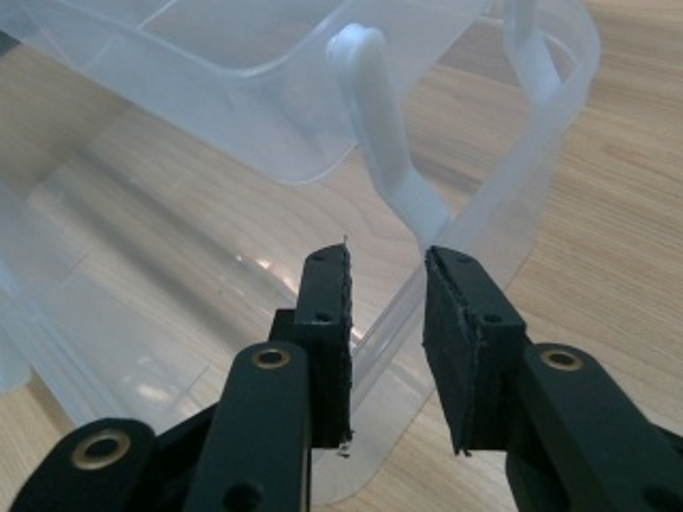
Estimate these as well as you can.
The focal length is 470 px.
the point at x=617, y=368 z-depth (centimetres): 18
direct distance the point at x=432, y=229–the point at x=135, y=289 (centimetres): 20
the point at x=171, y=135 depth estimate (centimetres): 33
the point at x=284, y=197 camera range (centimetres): 27
